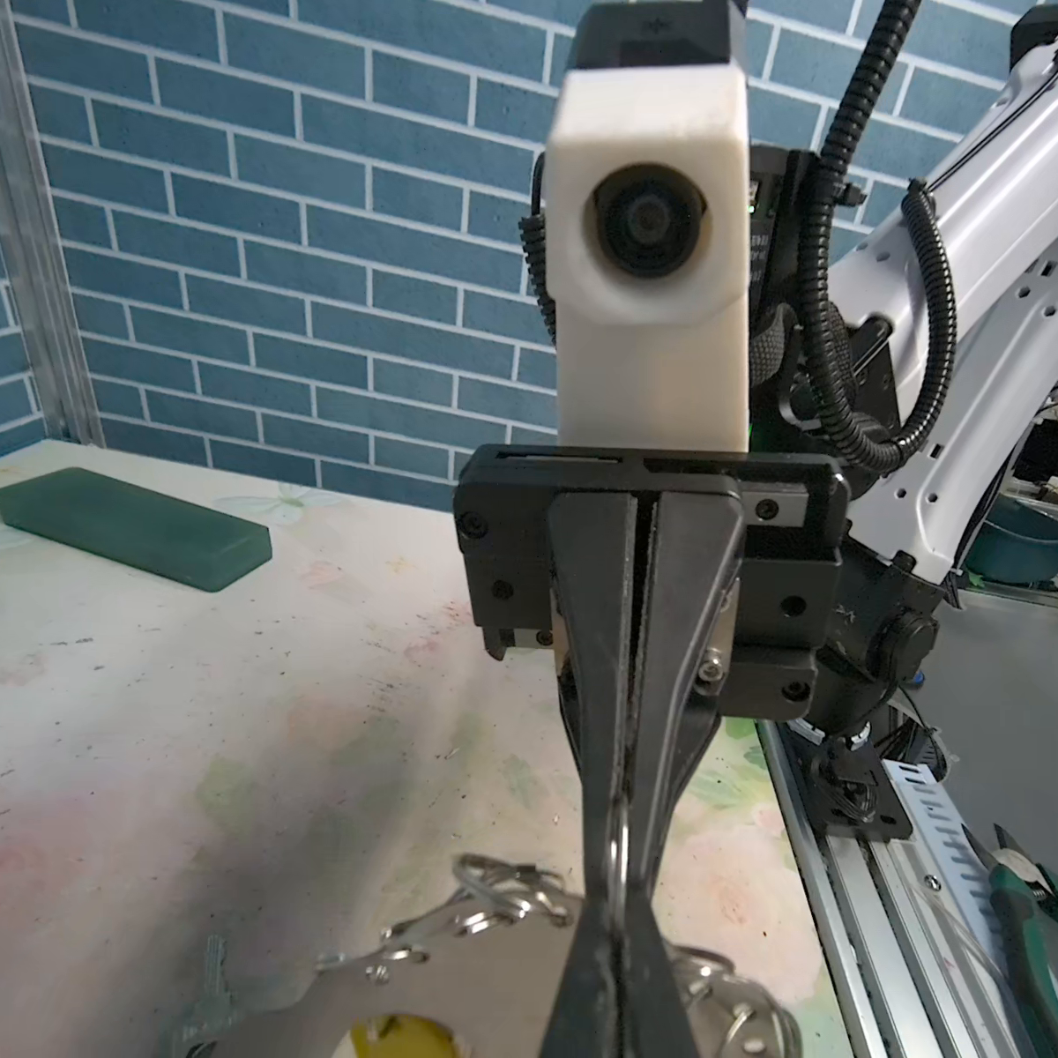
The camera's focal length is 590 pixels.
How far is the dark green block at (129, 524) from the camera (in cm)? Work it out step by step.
Physical size ≈ 20.5 cm
Edge pixels: (7, 485), (257, 565)
Size in pixels = √((257 - 7)² + (565 - 485)²) = 262 px
Distance = focal length · physical size / size in pixels = 590 · 20.5 / 262 = 46.2 cm
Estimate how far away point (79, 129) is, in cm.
53.5
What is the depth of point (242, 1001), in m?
0.251
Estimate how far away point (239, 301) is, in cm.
60.4
